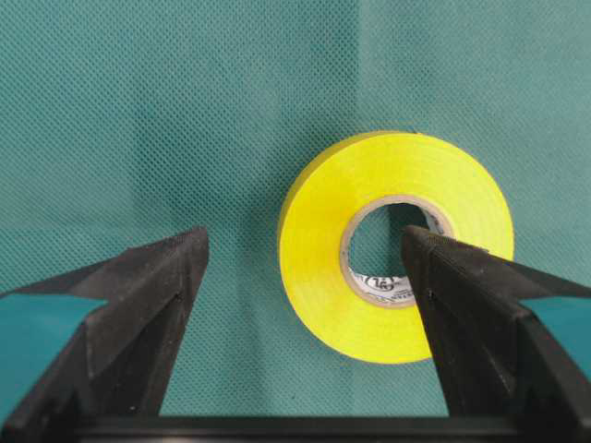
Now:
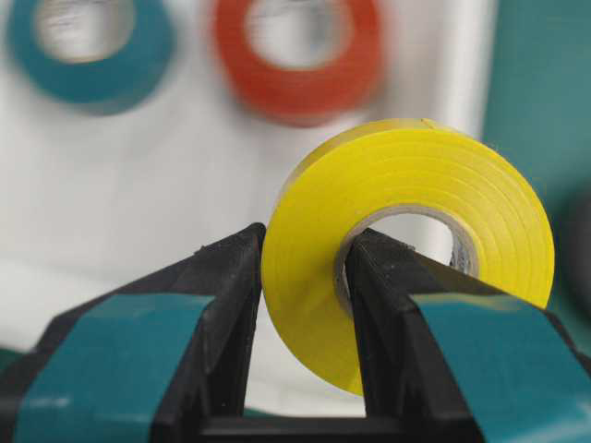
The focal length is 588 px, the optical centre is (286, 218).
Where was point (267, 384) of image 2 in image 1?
out of view
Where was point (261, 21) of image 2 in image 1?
out of view
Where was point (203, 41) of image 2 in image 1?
out of view
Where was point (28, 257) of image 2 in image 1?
out of view
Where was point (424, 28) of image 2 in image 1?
out of view
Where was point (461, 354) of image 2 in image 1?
on the gripper
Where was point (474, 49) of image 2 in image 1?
out of view
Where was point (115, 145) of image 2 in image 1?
out of view
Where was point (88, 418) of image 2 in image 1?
on the gripper
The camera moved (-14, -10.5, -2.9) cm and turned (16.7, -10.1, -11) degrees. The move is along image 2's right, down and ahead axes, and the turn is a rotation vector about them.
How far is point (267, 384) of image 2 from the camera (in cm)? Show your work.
Match in image 1: out of view, so can't triangulate
Depth by eye ≈ 21.0 cm
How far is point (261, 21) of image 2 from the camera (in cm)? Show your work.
Match in image 1: out of view, so can't triangulate
Depth by eye ≈ 23.7 cm
